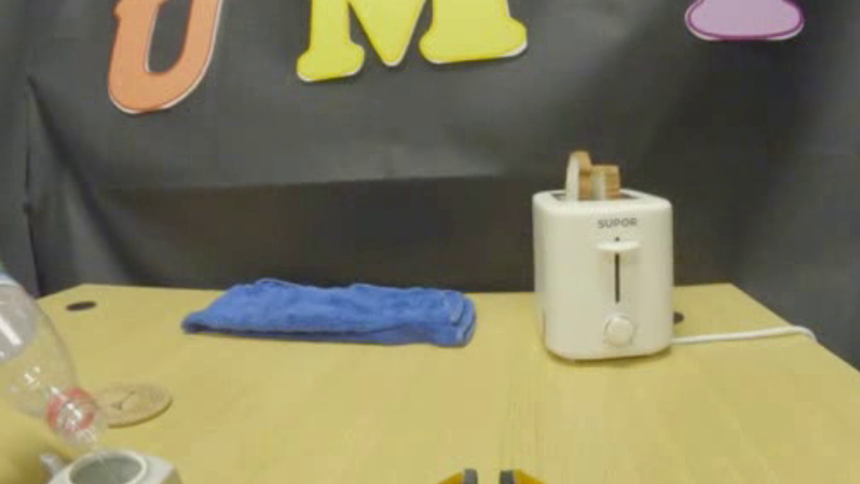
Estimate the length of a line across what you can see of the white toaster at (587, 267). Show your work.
Real size ≈ 13.0 cm
Edges: (534, 267), (672, 267)
Size in the image = 672 - 534 = 138 px
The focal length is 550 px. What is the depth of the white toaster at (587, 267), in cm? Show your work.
Depth = focal length × real size / size in the image = 550 × 13.0 / 138 = 51.8 cm
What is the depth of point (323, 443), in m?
0.358
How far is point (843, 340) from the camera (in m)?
0.620
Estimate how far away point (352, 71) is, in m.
0.754
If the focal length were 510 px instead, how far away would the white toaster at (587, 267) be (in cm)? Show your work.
Depth = focal length × real size / size in the image = 510 × 13.0 / 138 = 48.0 cm
